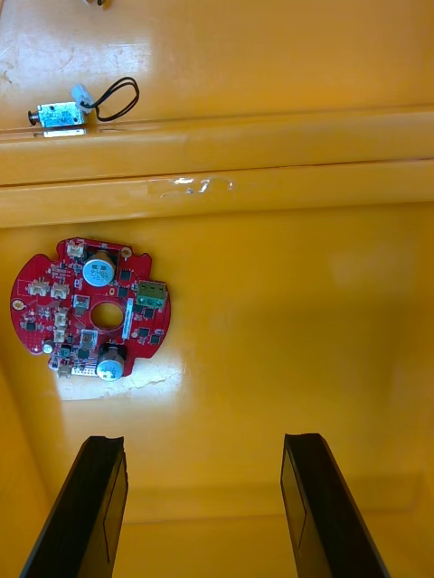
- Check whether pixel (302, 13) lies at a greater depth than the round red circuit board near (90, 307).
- No.
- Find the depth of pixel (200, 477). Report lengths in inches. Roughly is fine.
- Estimated at 11 in.
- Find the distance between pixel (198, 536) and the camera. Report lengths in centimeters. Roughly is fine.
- About 29 cm from the camera.
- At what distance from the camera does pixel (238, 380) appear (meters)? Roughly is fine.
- Pixel (238, 380) sits about 0.24 m away.
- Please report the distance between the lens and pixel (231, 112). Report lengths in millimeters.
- I'd say 177 mm.
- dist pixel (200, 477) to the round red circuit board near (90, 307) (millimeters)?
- Just about 167 mm.
